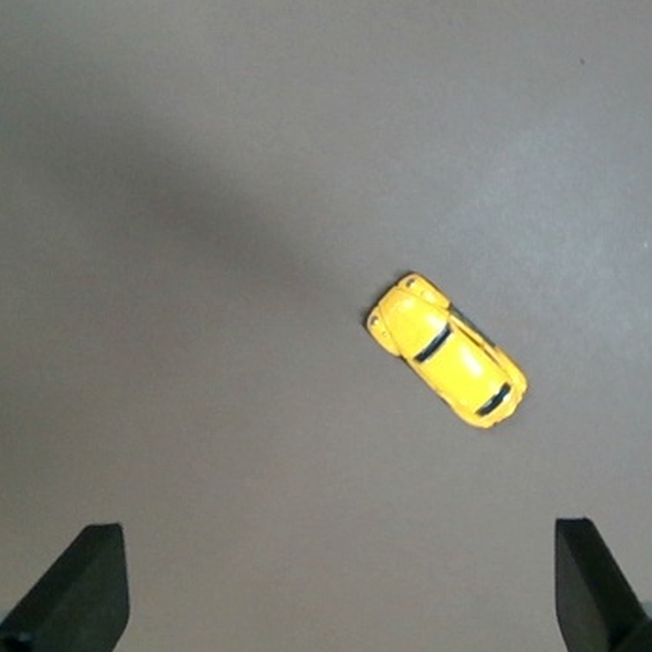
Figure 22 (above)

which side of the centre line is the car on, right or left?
Right.
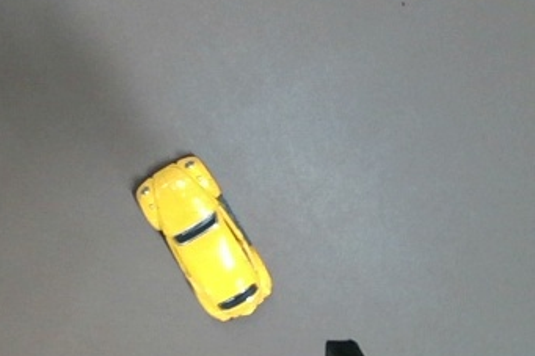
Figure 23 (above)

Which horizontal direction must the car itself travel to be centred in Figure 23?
Right.
